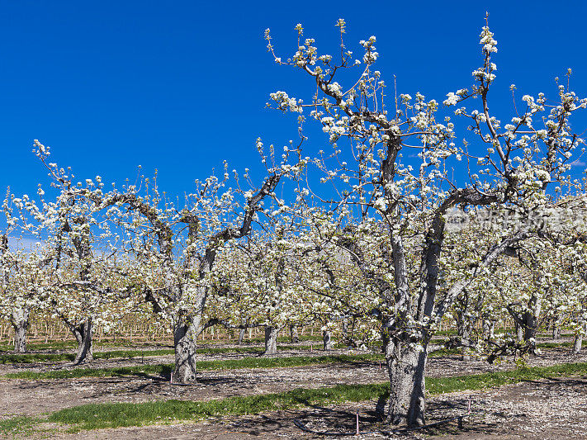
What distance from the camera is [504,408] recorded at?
2039 cm

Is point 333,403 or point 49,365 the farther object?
point 49,365

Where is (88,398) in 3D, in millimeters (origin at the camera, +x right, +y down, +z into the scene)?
(-9928, 8651, 22817)

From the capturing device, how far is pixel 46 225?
20796 mm

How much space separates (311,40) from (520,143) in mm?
6518

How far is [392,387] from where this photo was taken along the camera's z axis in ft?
54.9

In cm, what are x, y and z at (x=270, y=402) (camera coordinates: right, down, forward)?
(-102, 809, 2078)

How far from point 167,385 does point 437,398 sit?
47.5ft

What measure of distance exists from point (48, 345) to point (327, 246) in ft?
167

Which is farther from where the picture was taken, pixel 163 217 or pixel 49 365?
pixel 49 365

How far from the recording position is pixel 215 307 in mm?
27468

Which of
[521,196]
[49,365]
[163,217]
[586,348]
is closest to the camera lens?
[521,196]

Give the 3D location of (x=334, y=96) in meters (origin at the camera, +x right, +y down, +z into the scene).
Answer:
(1.28, -3.84, 14.50)

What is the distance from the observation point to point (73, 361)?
3824cm

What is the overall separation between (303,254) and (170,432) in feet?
26.6

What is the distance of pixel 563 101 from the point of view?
44.7 ft

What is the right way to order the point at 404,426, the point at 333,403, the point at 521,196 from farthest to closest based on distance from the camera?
1. the point at 333,403
2. the point at 404,426
3. the point at 521,196

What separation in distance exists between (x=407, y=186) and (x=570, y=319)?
7780 mm

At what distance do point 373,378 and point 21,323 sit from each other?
33061 millimetres

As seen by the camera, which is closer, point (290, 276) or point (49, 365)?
point (290, 276)

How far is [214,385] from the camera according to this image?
2633cm

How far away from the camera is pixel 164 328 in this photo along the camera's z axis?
83.4ft

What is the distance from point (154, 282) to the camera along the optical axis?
85.5 feet
